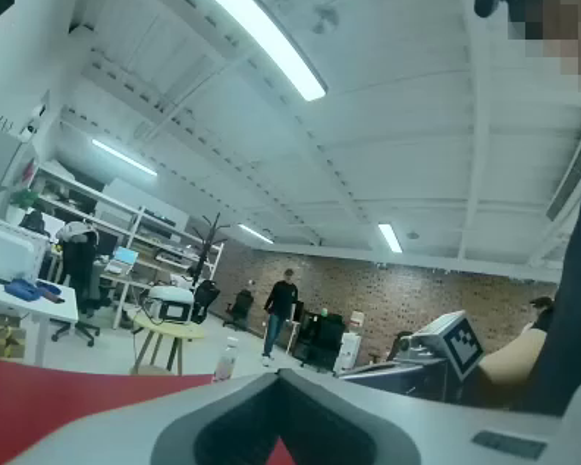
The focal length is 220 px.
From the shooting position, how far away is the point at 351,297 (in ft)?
15.393

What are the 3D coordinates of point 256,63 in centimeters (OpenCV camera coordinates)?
(-28.0, -150.3, 174.7)

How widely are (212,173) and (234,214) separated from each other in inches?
66.54

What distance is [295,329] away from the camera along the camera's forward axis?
471.2 cm

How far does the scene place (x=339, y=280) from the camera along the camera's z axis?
16.365 ft

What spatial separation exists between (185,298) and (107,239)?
245.5 centimetres

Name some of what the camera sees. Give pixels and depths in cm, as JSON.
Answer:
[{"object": "small bottle", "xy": [226, 363], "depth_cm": 63.7}]

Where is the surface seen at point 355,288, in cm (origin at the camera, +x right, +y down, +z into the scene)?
(146.5, 121.5, 473.2)

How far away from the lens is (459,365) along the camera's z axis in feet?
0.625

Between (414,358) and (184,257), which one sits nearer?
(414,358)

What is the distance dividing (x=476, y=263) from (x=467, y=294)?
628mm

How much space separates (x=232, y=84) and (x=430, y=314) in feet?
15.833

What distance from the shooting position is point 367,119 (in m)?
2.041

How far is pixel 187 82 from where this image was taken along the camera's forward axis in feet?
6.683

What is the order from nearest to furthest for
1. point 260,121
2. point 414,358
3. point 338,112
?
point 414,358 < point 338,112 < point 260,121

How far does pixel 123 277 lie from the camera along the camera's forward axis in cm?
261.6

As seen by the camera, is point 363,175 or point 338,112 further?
point 363,175

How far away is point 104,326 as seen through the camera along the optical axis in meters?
2.241
